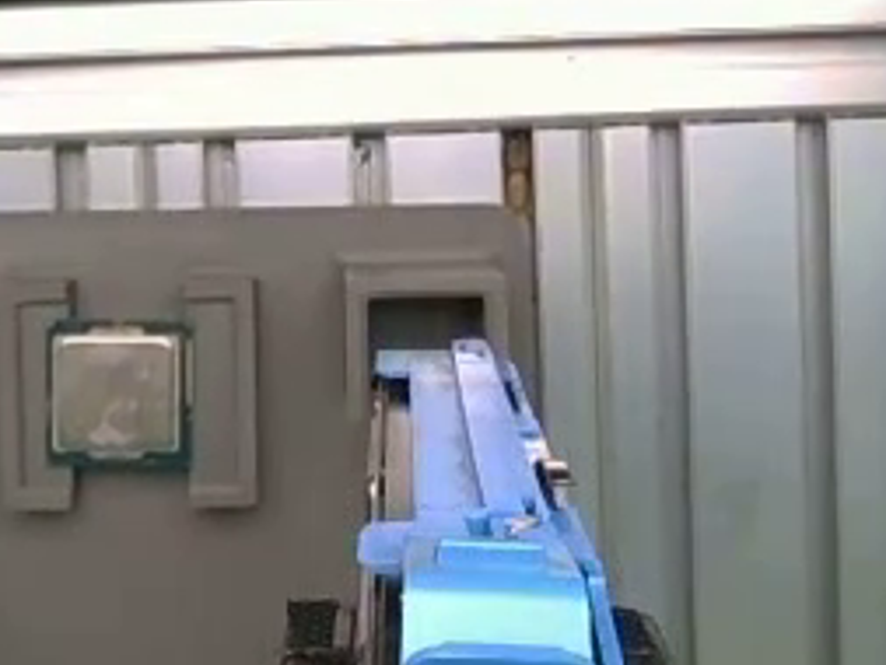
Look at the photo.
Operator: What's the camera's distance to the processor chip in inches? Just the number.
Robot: 13.8
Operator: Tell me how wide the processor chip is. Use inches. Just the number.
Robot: 1.3
